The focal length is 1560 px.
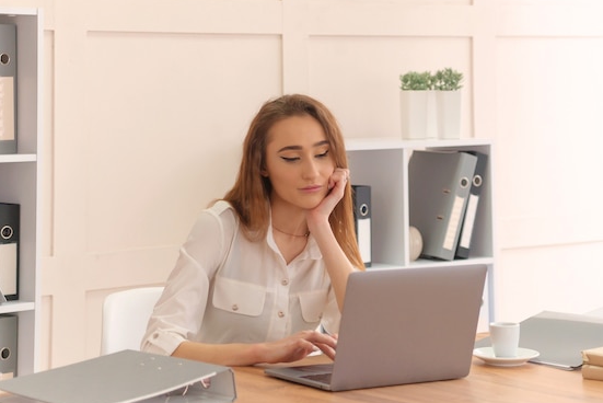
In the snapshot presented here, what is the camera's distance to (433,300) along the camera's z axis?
9.30 ft

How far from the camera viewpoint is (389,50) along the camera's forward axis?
5796 mm

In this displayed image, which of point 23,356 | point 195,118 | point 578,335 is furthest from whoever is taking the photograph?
point 195,118

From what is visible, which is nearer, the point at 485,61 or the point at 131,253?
the point at 131,253

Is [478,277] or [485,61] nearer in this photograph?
[478,277]

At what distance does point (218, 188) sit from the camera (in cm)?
534

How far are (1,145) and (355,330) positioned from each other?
1782 mm

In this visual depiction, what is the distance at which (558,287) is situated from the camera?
653cm

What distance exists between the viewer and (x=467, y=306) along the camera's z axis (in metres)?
2.89

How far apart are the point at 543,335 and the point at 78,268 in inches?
78.1

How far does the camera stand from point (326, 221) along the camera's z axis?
12.1ft

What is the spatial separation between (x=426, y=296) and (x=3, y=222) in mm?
1771

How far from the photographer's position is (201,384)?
8.54 feet

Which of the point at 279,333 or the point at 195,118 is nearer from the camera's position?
the point at 279,333

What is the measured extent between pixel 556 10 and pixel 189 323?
3.29 m

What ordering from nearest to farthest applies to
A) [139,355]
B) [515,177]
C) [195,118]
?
[139,355]
[195,118]
[515,177]

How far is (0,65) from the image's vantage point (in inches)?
164

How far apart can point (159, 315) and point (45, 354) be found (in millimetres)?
1519

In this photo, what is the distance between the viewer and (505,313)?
6273mm

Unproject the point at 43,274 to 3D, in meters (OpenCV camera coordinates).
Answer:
(-0.80, 0.22, 4.81)

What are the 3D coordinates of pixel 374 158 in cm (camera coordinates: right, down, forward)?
(26, -15, 547)

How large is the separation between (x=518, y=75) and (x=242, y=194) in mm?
2737

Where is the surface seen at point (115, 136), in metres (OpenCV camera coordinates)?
(-0.60, -0.21, 5.01)
